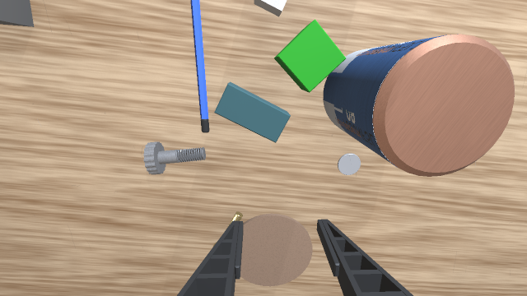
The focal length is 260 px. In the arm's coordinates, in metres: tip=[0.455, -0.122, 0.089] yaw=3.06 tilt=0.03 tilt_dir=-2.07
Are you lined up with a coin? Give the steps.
Coin: pixel (349, 164)
Where the gripper would land: (265, 140)
Error right in the image: about 0.082 m
Error up in the image: about -0.023 m
Image right, in the arm's axes = (cos(yaw), sin(yaw)) = (cos(3.06), sin(3.06)) = (-0.997, 0.082)
Image up, in the arm's axes = (-sin(yaw), cos(yaw)) = (-0.082, -0.997)
Move = error right * image right + error up * image up = 0.082 * (-0.997, 0.082) + (-0.023) * (-0.082, -0.997) = (-0.080, 0.030) m
Target = tip + move = (0.455, -0.122) + (-0.080, 0.030) = (0.375, -0.092) m
Length of the move = sqrt((-0.080)^2 + 0.030^2) = 0.085 m
Lined up (within 0.02 m)? 0.085 >= 0.02, so no
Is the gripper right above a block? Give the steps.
Block: pixel (252, 112)
Where the gripper would land: (265, 140)
Error right in the image: about -0.012 m
Error up in the image: about 0.031 m
Image right, in the arm's axes = (cos(yaw), sin(yaw)) = (cos(3.06), sin(3.06)) = (-0.997, 0.082)
Image up, in the arm's axes = (-sin(yaw), cos(yaw)) = (-0.082, -0.997)
Move = error right * image right + error up * image up = -0.012 * (-0.997, 0.082) + 0.031 * (-0.082, -0.997) = (0.009, -0.032) m
Target = tip + move = (0.455, -0.122) + (0.009, -0.032) = (0.464, -0.154) m
Length of the move = sqrt(0.009^2 + (-0.032)^2) = 0.033 m
Lined up (within 0.02 m)? 0.033 >= 0.02, so no
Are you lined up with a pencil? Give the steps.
Pencil: pixel (200, 64)
Where the gripper would land: (265, 140)
Error right in the image: about -0.054 m
Error up in the image: about 0.069 m
Image right, in the arm's axes = (cos(yaw), sin(yaw)) = (cos(3.06), sin(3.06)) = (-0.997, 0.082)
Image up, in the arm's axes = (-sin(yaw), cos(yaw)) = (-0.082, -0.997)
Move = error right * image right + error up * image up = -0.054 * (-0.997, 0.082) + 0.069 * (-0.082, -0.997) = (0.048, -0.073) m
Target = tip + move = (0.455, -0.122) + (0.048, -0.073) = (0.503, -0.195) m
Length of the move = sqrt(0.048^2 + (-0.073)^2) = 0.087 m
Lined up (within 0.02 m)? 0.087 >= 0.02, so no
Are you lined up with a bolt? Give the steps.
Bolt: pixel (161, 157)
Where the gripper would land: (265, 140)
Error right in the image: about -0.090 m
Error up in the image: about -0.008 m
Image right, in the arm's axes = (cos(yaw), sin(yaw)) = (cos(3.06), sin(3.06)) = (-0.997, 0.082)
Image up, in the arm's axes = (-sin(yaw), cos(yaw)) = (-0.082, -0.997)
Move = error right * image right + error up * image up = -0.090 * (-0.997, 0.082) + (-0.008) * (-0.082, -0.997) = (0.090, 0.001) m
Target = tip + move = (0.455, -0.122) + (0.090, 0.001) = (0.545, -0.121) m
Length of the move = sqrt(0.090^2 + 0.001^2) = 0.090 m
Lined up (within 0.02 m)? 0.090 >= 0.02, so no
